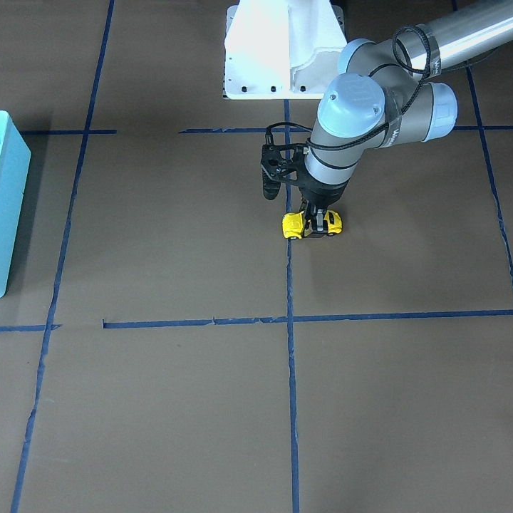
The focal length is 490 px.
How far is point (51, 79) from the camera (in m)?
1.018
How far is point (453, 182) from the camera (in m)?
0.962
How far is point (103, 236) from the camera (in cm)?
88.1
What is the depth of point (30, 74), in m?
1.021
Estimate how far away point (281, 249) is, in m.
0.887
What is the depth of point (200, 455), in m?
0.744
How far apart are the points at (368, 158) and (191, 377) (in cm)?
52.6
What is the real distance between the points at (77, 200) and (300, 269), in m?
0.437
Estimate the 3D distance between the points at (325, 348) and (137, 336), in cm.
31.1
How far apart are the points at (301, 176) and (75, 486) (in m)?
0.561
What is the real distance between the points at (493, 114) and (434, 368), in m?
0.561
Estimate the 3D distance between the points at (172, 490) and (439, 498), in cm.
39.5
